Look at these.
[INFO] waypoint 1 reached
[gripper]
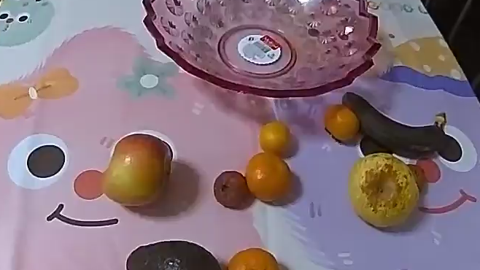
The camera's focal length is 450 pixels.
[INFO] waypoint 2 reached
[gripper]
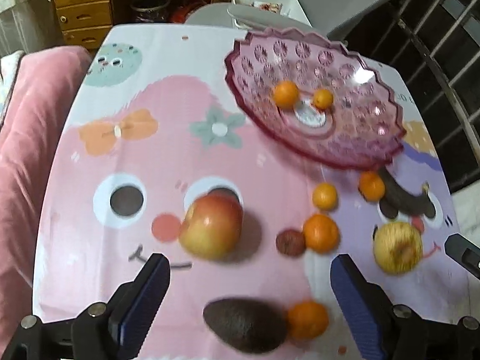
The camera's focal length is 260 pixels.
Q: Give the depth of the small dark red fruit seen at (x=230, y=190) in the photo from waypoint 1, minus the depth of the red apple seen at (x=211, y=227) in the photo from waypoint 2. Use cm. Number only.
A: 18.9
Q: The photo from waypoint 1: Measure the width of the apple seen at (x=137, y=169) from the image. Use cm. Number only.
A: 5.4
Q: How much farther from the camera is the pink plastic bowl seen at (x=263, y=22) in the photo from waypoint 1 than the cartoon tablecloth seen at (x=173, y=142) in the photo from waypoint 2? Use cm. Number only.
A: 25.9
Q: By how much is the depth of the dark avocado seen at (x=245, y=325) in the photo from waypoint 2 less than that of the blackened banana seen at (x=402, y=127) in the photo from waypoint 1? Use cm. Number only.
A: 24.1
